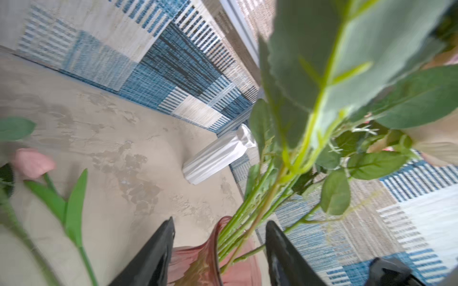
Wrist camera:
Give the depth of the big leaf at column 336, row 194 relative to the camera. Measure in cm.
17.9 centimeters.
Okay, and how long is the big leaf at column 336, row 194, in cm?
5.0 centimeters.
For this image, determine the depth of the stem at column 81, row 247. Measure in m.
0.249 meters.
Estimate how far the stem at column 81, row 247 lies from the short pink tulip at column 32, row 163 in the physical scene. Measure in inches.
5.5 inches.
